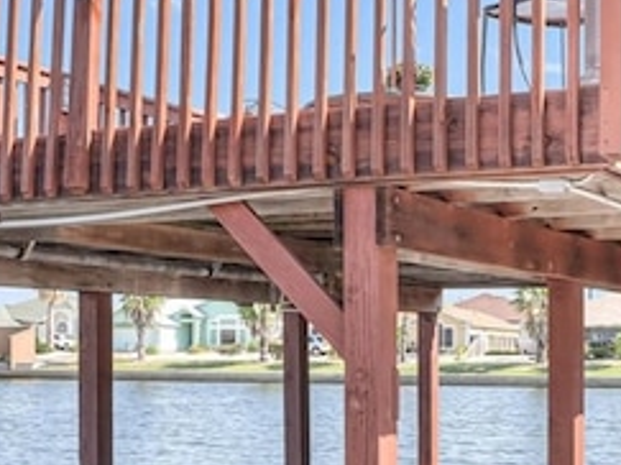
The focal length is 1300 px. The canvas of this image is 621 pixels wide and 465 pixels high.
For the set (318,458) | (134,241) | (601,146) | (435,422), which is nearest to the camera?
(601,146)

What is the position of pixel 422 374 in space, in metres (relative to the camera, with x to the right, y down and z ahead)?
(1.22, 1.54, 14.08)

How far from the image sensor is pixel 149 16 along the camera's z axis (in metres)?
6.88

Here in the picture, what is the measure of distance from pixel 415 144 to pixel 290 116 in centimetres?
64

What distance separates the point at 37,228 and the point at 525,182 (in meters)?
3.75

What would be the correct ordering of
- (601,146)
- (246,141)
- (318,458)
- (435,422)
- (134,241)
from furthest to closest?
(318,458), (435,422), (134,241), (246,141), (601,146)

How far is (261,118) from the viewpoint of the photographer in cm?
625

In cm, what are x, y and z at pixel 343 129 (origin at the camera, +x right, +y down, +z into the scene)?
(15, -47, 597)

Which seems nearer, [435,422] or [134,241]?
[134,241]

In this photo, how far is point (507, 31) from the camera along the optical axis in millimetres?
5592

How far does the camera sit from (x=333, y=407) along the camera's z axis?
55203 millimetres

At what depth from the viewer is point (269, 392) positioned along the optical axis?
6544 cm

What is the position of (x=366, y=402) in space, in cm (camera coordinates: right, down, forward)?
(25, 77, 584)

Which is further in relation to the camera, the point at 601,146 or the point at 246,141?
the point at 246,141

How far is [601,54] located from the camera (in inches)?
212

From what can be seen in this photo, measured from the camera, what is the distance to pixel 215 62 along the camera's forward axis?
6495 mm

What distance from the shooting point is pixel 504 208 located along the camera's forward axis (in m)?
6.97

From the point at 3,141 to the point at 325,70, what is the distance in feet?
6.72

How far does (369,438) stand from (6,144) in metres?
2.74

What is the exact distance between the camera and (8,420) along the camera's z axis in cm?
4545

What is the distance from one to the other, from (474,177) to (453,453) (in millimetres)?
24990

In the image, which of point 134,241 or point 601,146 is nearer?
point 601,146

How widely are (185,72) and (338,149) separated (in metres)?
1.01
